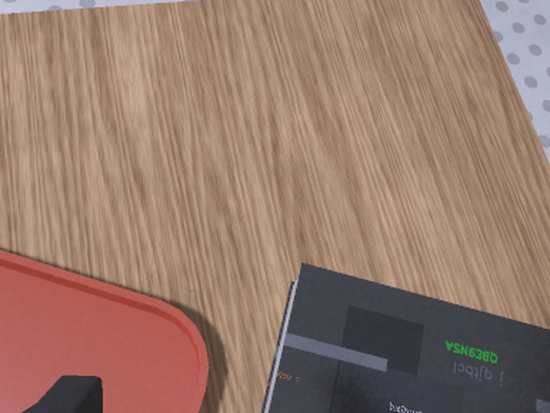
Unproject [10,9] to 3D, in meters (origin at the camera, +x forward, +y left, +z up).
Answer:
(0.364, 0.153, 0.114)

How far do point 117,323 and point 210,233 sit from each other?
6.5 centimetres

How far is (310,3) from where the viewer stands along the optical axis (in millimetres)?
398

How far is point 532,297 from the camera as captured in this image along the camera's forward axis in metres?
0.34

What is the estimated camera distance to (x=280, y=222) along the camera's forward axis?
0.33 meters

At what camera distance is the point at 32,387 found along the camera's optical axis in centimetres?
28.1

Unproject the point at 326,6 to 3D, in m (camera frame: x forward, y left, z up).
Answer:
(0.399, -0.033, 0.128)

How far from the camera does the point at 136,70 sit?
1.177ft

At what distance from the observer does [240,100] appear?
14.22 inches

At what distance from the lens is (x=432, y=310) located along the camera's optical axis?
11.56 inches

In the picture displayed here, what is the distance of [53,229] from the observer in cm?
31.5

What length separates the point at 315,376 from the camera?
27.3 cm

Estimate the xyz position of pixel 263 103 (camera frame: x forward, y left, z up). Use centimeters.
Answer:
(36.3, 0.7, 6.0)
